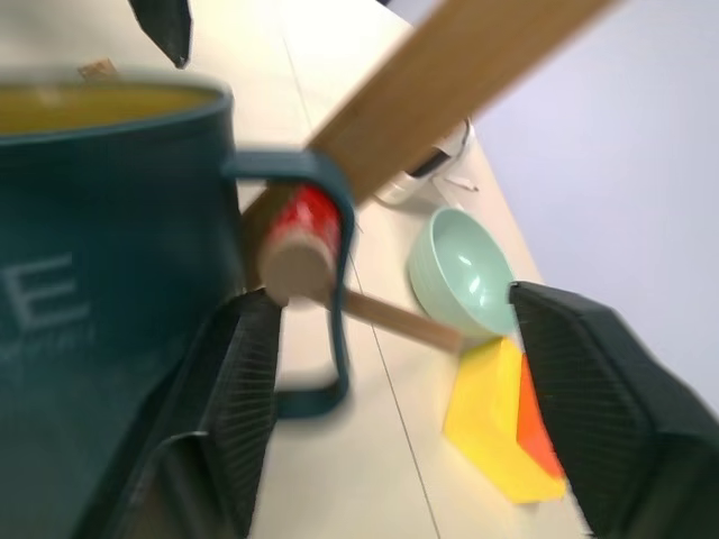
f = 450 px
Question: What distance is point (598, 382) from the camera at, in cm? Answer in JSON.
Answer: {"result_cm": 6.4}

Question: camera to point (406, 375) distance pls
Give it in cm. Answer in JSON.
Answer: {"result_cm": 34.9}

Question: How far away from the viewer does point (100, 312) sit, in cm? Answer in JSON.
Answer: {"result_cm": 7.1}

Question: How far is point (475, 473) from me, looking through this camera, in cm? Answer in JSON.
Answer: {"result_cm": 34.5}

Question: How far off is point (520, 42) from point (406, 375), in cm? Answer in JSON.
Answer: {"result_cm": 29.6}

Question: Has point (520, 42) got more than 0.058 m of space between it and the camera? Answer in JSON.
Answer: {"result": true}

